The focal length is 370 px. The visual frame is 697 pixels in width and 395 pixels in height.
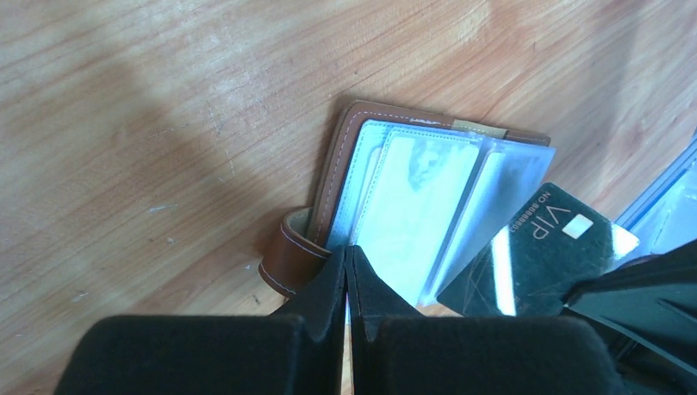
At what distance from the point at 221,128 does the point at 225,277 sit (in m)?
0.054

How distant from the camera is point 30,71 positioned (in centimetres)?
7.6

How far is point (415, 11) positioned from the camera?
126 mm

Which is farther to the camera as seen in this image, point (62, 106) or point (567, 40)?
point (567, 40)

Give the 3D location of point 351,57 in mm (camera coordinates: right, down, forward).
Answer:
(1, -45, 119)

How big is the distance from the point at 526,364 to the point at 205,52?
0.096 m

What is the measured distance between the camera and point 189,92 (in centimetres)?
9.6

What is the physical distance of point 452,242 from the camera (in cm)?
18.8

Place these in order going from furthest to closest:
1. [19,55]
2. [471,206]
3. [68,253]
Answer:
[471,206] > [68,253] > [19,55]

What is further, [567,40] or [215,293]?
[567,40]

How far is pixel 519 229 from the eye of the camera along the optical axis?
0.177m

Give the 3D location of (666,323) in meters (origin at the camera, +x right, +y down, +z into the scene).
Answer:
(0.155, 0.062, 0.178)

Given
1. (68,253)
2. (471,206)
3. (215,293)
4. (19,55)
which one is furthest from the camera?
(471,206)

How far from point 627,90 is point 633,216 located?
247mm

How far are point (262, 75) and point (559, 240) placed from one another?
0.151m

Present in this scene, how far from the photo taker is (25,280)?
0.306ft

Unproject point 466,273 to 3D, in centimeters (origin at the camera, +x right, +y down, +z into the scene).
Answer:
(6.1, 3.9, 19.1)

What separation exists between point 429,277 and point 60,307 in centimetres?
15.0

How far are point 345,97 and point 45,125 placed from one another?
0.081 metres

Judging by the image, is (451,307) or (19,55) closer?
(19,55)

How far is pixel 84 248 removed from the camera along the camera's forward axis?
0.321 ft

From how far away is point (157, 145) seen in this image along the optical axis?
0.097 m

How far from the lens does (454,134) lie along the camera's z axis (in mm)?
154
